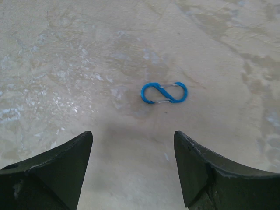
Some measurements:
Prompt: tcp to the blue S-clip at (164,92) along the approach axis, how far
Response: 53 millimeters

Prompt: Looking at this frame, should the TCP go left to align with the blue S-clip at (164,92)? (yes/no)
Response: No

